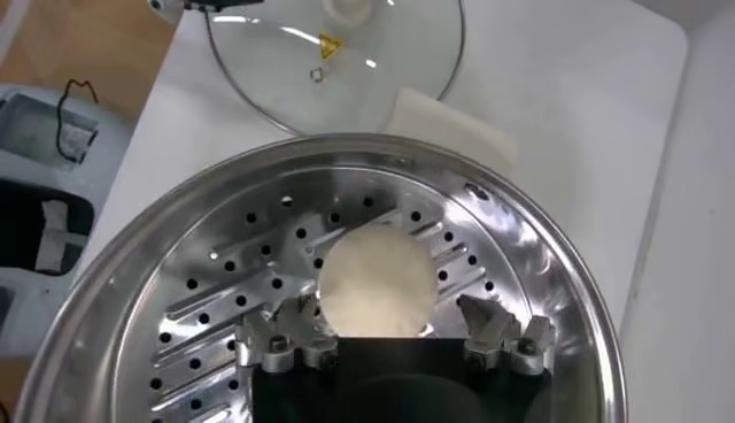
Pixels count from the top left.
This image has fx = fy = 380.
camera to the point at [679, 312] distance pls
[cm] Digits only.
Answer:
40.6
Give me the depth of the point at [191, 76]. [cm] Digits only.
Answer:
39.1
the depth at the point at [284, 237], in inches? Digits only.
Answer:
9.7
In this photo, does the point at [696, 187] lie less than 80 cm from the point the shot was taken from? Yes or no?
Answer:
yes
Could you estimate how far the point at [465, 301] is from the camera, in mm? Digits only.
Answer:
212
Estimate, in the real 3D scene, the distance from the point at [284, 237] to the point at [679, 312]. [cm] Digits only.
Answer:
43.3
